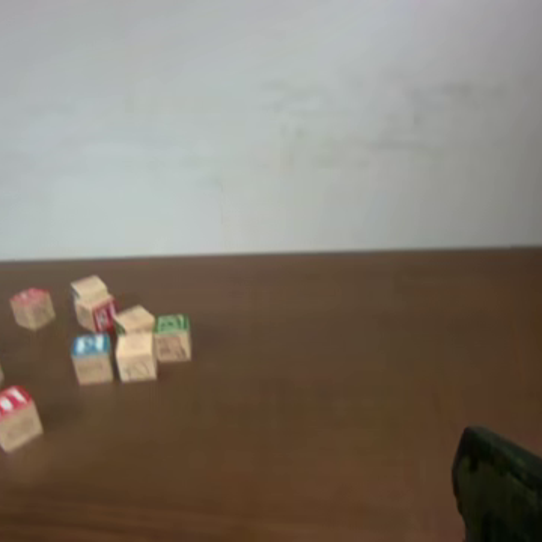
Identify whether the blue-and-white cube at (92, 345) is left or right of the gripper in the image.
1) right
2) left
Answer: 2
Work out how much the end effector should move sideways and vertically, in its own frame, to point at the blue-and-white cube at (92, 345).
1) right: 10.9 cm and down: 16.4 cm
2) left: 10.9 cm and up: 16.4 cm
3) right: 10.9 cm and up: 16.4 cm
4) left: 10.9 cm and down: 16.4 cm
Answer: 4
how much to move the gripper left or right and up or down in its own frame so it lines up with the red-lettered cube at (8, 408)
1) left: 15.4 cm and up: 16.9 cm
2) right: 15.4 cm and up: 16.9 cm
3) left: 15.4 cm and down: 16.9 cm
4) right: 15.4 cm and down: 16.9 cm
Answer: 3
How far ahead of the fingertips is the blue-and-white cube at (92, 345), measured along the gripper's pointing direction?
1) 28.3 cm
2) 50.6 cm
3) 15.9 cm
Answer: 1
